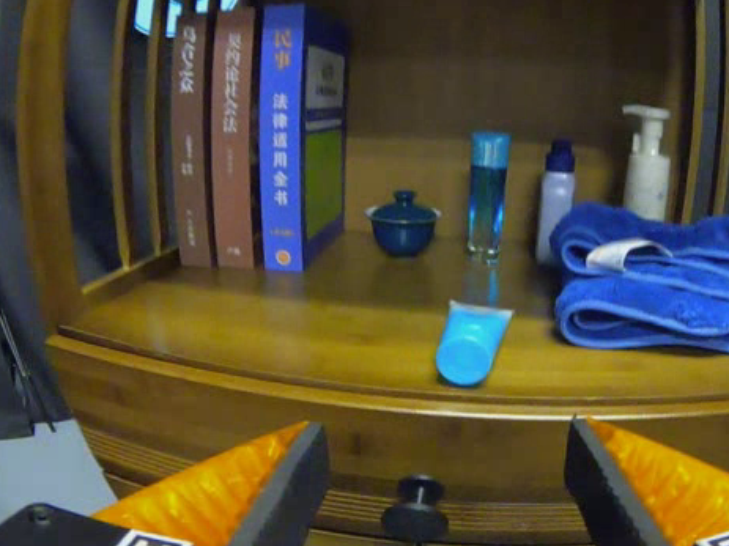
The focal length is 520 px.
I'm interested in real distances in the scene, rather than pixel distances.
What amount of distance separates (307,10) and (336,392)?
1.214 feet

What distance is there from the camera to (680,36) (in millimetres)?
461

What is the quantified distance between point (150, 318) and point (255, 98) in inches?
9.59

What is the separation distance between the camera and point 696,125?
0.46 metres

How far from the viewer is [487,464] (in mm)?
275

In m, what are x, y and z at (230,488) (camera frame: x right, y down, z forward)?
(-0.034, 0.060, 0.113)

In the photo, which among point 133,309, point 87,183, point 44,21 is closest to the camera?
point 44,21

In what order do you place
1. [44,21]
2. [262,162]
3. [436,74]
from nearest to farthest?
1. [44,21]
2. [262,162]
3. [436,74]

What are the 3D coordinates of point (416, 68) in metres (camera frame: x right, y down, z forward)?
(0.055, -0.274, 0.559)

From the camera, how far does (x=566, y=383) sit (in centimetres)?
27.8

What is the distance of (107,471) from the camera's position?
0.36 meters

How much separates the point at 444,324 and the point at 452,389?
94mm

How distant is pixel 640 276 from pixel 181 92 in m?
0.43

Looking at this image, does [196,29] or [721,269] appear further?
[196,29]

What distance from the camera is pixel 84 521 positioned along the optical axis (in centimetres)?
8.0

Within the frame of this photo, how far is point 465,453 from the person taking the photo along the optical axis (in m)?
0.27

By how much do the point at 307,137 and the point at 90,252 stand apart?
922mm

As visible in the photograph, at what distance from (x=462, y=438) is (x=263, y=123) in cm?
34.6

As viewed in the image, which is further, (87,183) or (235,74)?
(87,183)

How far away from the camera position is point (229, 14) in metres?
0.41

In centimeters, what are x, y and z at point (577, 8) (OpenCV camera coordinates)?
(23.7, -35.2, 48.6)

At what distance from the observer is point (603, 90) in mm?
513
